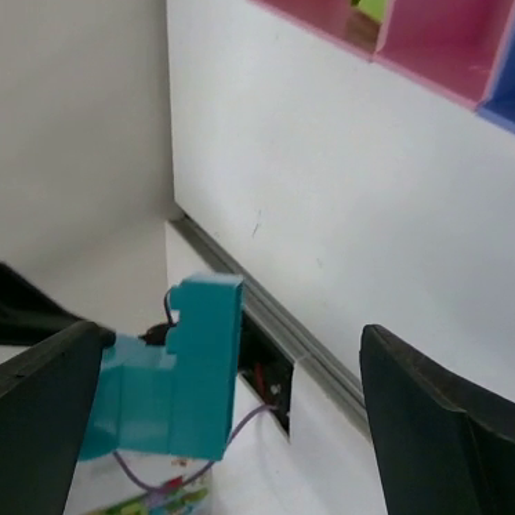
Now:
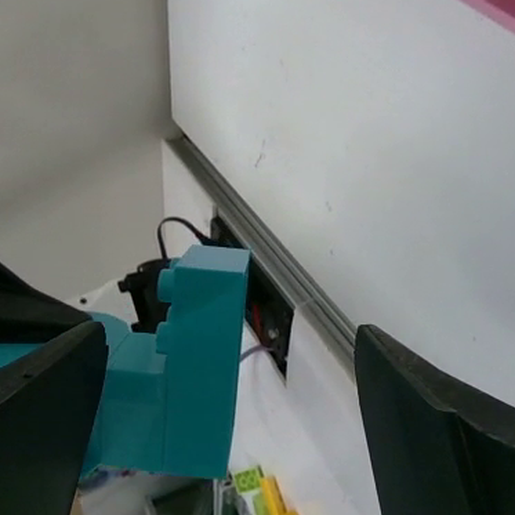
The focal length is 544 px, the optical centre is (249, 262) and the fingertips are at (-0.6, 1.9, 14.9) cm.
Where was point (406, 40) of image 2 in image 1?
[371, 115]
